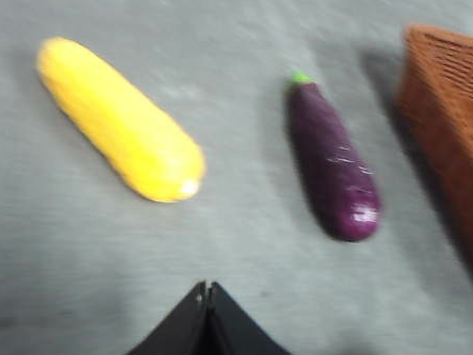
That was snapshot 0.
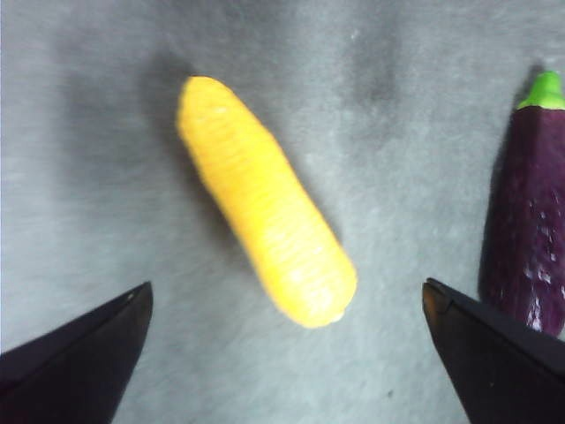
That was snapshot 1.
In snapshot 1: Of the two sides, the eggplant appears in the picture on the right.
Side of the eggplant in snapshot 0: right.
